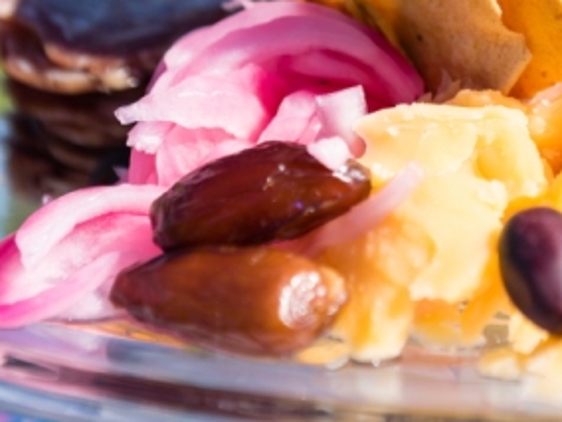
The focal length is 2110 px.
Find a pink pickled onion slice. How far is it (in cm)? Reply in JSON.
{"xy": [264, 88], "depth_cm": 39.0}
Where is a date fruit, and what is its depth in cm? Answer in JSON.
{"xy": [234, 298], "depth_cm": 32.7}
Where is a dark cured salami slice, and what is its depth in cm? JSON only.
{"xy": [84, 26], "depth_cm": 44.3}
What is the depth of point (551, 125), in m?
0.365
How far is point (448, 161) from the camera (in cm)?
34.7
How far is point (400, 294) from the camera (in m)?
0.332
